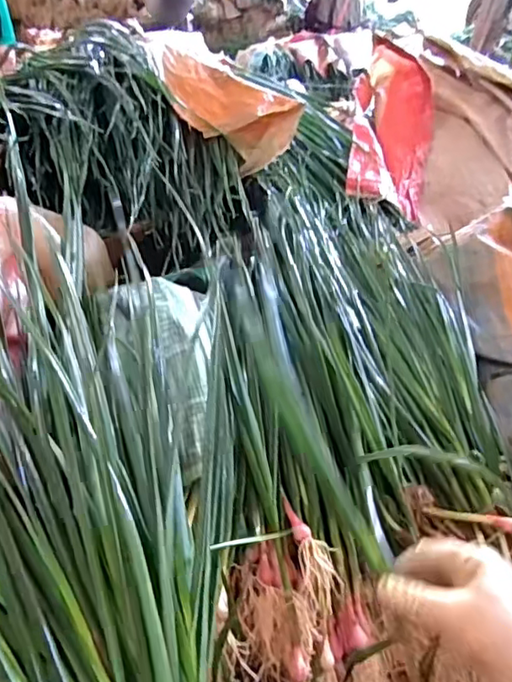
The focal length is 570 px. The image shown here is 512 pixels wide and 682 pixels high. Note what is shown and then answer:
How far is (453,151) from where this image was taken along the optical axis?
3.539 feet

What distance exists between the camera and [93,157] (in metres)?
0.747

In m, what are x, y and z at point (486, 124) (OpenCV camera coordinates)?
(0.425, -0.401, 1.114)

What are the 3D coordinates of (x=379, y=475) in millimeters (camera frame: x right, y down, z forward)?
(112, 123, 523)

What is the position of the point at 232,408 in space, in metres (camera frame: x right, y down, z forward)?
(-0.022, 0.061, 0.509)

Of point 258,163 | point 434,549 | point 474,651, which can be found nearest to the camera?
point 474,651

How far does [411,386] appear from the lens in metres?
0.586

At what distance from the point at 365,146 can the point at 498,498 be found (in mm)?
642

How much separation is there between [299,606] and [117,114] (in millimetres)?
646

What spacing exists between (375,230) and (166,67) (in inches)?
15.42

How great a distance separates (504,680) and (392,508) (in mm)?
198

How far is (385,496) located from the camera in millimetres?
519

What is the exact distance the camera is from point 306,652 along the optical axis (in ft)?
1.445

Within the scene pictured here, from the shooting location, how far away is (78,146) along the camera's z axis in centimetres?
74.0

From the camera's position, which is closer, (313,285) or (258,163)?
(313,285)

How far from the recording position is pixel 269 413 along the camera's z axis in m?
0.525

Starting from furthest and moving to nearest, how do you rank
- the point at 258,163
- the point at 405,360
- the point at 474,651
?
the point at 258,163, the point at 405,360, the point at 474,651

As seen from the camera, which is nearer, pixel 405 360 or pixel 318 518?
pixel 318 518

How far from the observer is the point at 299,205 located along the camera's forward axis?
27.77 inches

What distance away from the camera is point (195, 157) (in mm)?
771

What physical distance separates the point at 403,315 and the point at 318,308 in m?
0.110

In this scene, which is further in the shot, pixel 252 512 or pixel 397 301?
pixel 397 301

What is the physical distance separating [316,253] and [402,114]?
24.03 inches
